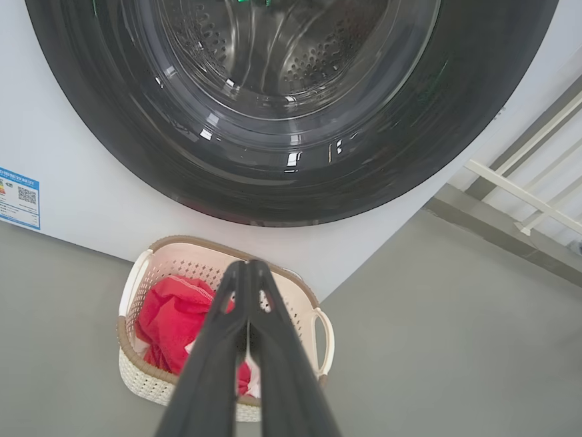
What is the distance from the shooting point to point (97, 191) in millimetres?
439

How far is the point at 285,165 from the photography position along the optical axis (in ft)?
1.335

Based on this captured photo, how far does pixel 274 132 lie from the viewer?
0.419 meters

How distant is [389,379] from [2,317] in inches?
27.11

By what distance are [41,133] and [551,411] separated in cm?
122.4

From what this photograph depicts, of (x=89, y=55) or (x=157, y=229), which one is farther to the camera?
(x=157, y=229)

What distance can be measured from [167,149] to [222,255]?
20.8 centimetres

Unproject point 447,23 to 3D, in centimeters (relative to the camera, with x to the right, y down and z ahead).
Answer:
(14.5, -18.2, 31.6)

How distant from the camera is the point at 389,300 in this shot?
87.4cm

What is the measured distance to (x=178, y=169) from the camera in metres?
0.382

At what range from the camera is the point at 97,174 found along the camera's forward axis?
1.380 feet

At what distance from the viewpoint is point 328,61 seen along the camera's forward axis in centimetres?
37.7

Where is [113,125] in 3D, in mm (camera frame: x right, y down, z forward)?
(-199, -106, 342)

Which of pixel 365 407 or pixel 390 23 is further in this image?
pixel 365 407

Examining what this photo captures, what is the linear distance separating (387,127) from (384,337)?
54.2 centimetres

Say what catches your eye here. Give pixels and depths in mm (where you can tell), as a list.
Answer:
- perforated steel drum (287, 44): 370 mm
- white railing (553, 213)

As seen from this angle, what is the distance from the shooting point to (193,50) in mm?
367

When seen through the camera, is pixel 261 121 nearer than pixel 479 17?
No
